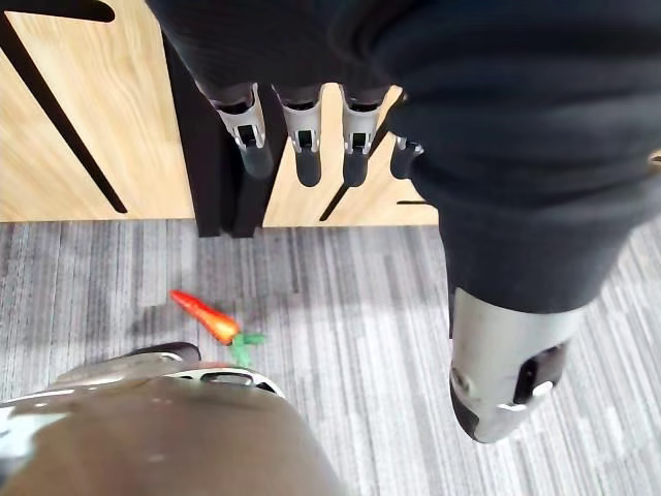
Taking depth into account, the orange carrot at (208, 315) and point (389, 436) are 0.441 meters apart.
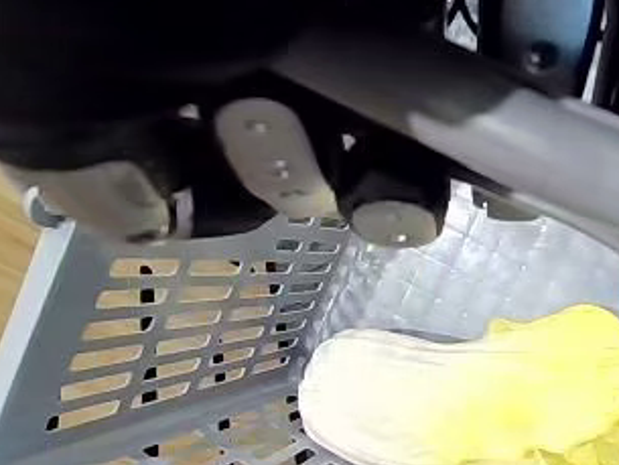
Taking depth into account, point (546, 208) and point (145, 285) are 0.228 meters apart.
